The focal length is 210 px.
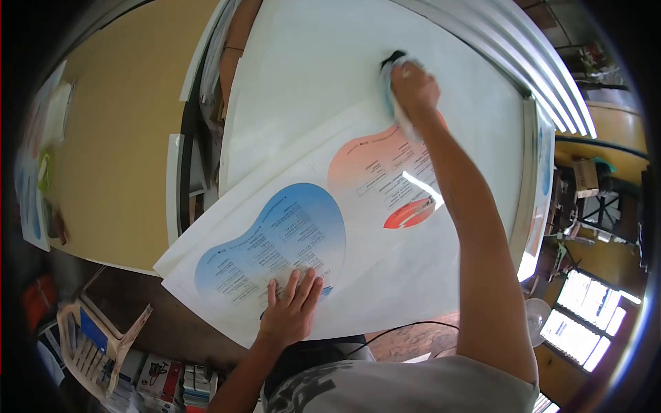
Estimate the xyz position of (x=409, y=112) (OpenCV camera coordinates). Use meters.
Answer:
(0.134, -0.188, 0.325)

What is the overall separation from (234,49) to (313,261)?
476 millimetres

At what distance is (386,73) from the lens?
321 millimetres

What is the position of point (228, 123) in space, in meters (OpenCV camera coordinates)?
(-0.169, -0.152, 0.285)

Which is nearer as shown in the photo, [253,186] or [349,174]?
[253,186]

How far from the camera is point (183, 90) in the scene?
0.883 feet

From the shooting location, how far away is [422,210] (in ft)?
1.372

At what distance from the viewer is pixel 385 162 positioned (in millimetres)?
373

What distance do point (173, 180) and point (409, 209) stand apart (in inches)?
18.39

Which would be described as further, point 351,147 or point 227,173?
point 351,147

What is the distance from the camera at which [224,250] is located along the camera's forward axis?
323 millimetres

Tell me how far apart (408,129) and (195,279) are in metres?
0.477

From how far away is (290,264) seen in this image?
14.35 inches

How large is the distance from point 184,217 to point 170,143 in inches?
6.32

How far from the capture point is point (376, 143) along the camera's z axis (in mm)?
361

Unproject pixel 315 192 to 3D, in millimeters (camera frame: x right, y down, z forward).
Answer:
(-30, -42, 353)

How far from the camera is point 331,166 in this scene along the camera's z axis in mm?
349

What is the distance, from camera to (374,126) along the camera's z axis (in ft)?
1.149

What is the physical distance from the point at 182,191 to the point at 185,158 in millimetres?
69

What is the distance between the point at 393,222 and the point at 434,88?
10.83 inches
